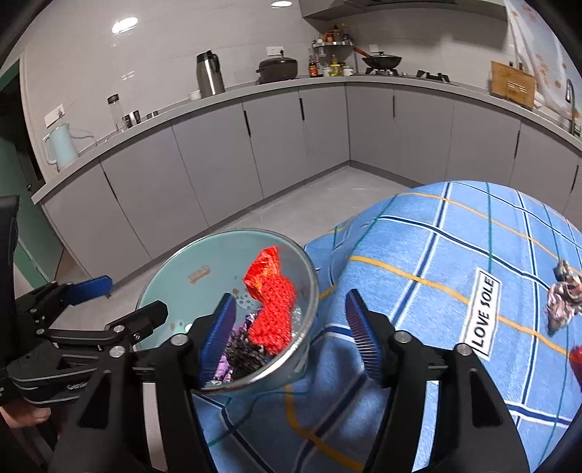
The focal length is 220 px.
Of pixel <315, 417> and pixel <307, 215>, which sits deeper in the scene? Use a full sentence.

Seen from the camera, of pixel <315, 417> and pixel <307, 215> the further one is pixel <307, 215>.

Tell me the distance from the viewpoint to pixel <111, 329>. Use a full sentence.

The camera is separated from pixel <111, 329> by 0.087 m.

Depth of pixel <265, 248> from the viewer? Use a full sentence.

From the viewpoint of this photo, pixel <265, 248> is 0.292 m away.

